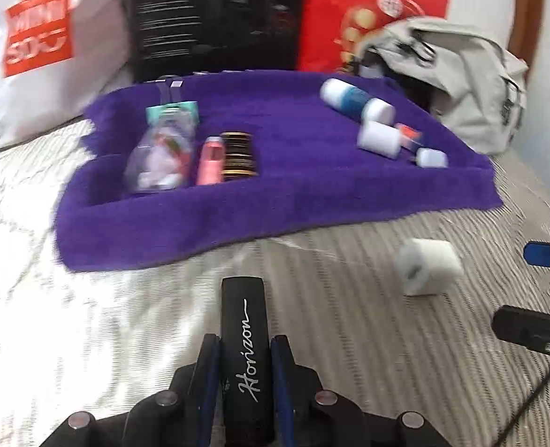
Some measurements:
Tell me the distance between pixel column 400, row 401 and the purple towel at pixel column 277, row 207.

11.6 centimetres.

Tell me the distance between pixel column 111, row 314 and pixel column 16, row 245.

11.2 centimetres.

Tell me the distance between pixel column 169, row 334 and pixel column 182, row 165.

10.9 centimetres.

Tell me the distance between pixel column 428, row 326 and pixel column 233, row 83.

28.8 centimetres.

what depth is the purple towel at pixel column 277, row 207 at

15.4 centimetres.

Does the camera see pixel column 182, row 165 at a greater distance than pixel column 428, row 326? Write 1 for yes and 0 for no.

1

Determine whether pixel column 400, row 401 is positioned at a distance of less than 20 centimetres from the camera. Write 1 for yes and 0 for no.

1

